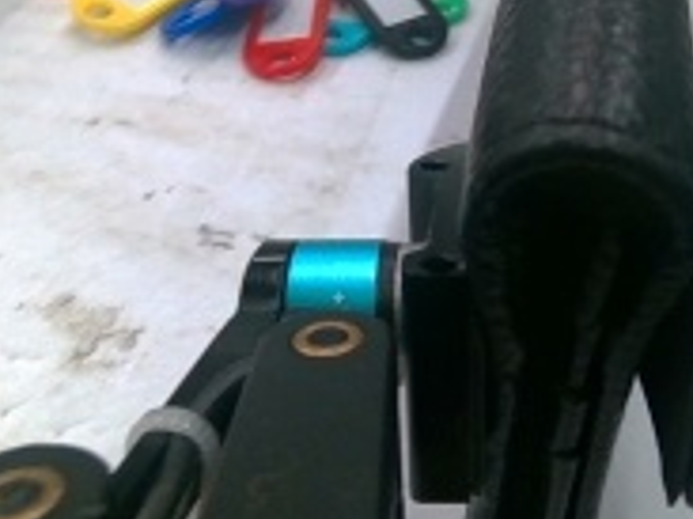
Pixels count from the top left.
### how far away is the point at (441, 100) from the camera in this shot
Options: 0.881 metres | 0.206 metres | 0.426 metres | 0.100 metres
0.206 metres

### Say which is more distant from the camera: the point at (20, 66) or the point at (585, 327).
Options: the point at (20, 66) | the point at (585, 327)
the point at (20, 66)

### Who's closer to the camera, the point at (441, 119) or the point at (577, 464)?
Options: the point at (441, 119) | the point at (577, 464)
the point at (577, 464)

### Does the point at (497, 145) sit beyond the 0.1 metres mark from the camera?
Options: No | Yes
No

